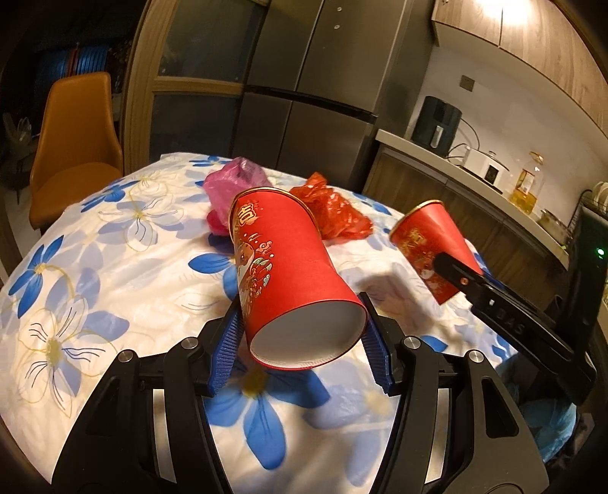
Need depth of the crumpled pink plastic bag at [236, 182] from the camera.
7.6 in
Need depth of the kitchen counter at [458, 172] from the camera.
27.7 in
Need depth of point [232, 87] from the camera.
39.2 in
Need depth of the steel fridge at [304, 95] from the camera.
33.2 in
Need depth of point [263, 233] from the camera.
4.4 in
